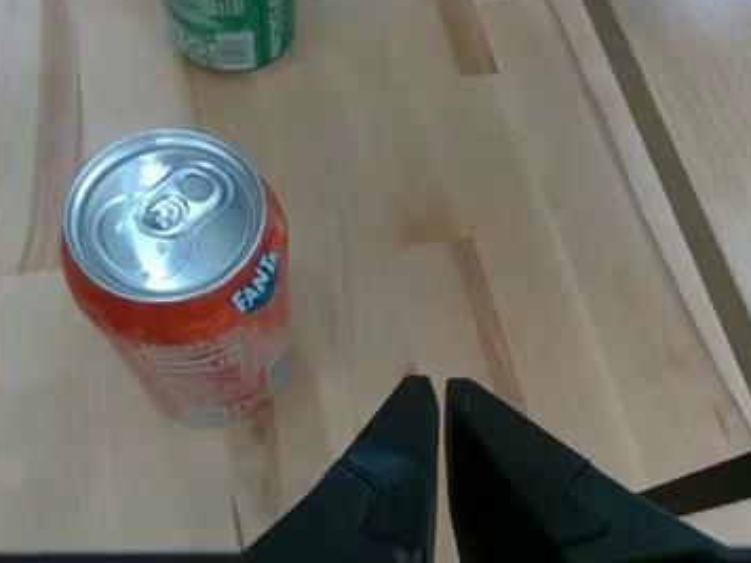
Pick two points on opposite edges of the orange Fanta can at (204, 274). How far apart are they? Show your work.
True size ≈ 6.0 cm
Opposite edges: (66, 278), (288, 272)
Apparent size = √((288 − 66)² + (278 − 272)²) = 222 px
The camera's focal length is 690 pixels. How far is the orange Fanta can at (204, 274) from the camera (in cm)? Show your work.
Distance = focal length × true size ÷ apparent size = 690 × 6.0 ÷ 222 = 18.6 cm
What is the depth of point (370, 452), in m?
0.078
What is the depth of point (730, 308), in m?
0.174
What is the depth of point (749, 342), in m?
0.169
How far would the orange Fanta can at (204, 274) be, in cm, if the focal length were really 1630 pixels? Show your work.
Distance = focal length × true size ÷ apparent size = 1630 × 6.0 ÷ 222 = 44.1 cm
